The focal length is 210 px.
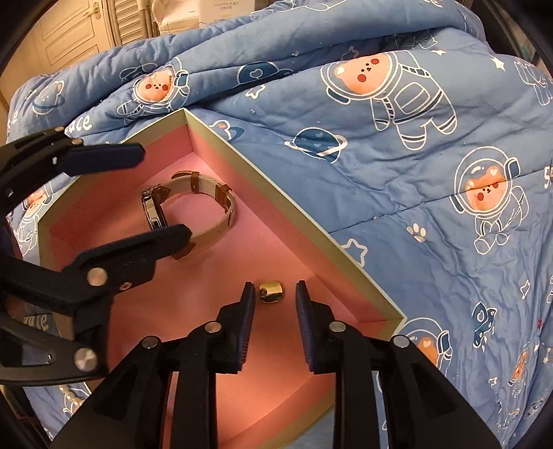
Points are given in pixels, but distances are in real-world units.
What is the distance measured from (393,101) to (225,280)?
6.87 inches

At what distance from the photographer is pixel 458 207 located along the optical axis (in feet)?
0.443

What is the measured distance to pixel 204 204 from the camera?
0.489 ft

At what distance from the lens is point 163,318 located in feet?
0.377

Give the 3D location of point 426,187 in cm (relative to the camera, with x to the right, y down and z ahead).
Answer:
(12.9, -3.9, 14.6)

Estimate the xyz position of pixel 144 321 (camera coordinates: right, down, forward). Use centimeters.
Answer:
(-8.7, 5.9, 11.2)

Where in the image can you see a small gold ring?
(272,292)

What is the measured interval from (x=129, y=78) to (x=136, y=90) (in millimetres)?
37

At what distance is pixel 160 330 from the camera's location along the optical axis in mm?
112

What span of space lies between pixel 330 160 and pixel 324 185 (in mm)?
33

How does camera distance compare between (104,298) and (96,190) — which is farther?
(96,190)

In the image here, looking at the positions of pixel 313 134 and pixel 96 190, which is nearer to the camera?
pixel 96 190

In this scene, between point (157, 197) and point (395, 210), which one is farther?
point (395, 210)

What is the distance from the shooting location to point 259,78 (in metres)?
0.162

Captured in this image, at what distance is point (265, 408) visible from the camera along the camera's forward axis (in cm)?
9.9

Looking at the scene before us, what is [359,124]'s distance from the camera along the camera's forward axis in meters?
0.148

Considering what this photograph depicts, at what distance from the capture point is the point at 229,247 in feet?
0.455

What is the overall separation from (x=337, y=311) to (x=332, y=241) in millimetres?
59
